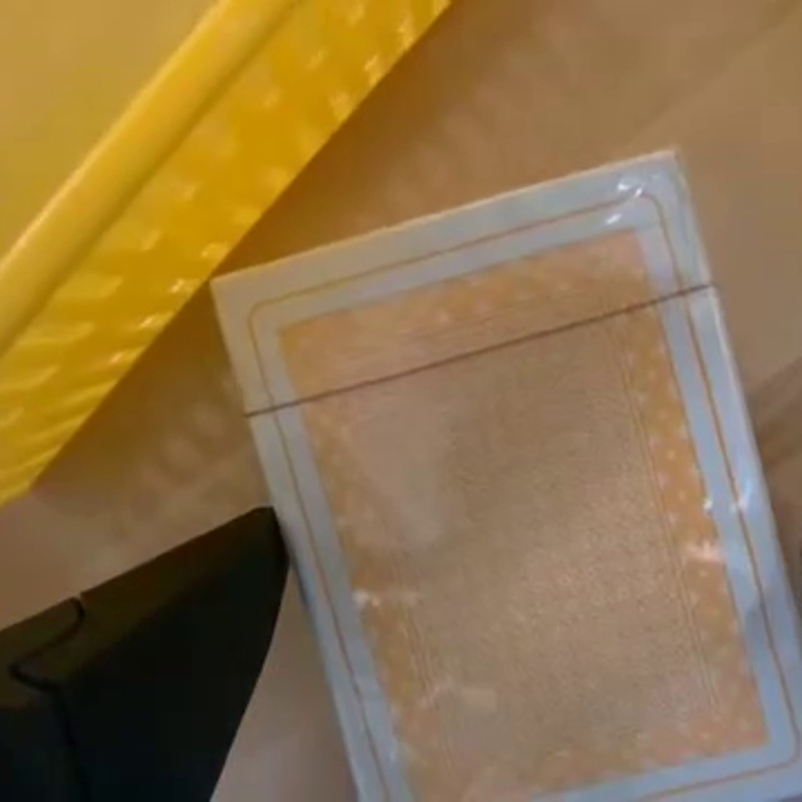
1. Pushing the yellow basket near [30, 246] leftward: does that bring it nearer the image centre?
no
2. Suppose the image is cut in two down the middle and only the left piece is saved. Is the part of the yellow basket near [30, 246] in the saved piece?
yes
